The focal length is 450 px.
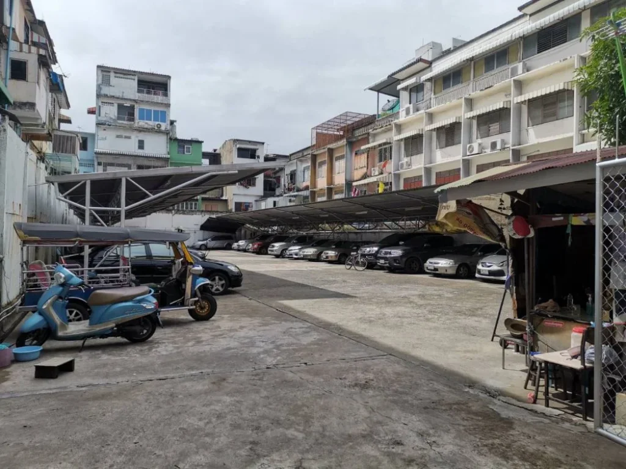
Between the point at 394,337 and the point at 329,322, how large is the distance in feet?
4.75

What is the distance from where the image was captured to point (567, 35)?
1870 cm

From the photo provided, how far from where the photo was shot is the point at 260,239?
34.3 metres

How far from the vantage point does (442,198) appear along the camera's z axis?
5.64 meters

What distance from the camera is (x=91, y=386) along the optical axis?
4.59 meters

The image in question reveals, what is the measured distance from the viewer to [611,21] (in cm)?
452

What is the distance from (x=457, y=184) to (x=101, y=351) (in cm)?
507

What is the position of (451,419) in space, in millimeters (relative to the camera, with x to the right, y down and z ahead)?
(1182, 1578, 3846)

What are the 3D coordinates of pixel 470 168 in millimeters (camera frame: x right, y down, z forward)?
(8209, -3427, 23500)

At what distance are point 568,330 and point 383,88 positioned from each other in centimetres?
2987

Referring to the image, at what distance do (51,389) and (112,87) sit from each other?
4659 centimetres

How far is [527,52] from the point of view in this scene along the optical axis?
2052 centimetres

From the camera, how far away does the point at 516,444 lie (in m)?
3.39

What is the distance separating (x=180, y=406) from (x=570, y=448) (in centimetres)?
316

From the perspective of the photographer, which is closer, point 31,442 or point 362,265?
point 31,442

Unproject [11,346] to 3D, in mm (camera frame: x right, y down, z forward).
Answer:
(-3949, 1468, 5898)

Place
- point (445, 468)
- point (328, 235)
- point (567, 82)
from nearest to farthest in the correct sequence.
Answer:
point (445, 468)
point (567, 82)
point (328, 235)

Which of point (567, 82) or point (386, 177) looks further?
point (386, 177)

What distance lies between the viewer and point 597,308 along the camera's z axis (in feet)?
10.9

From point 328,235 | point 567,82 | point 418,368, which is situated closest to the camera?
point 418,368

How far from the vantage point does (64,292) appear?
237 inches

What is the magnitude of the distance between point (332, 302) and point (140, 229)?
4686 millimetres

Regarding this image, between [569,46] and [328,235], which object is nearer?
[569,46]
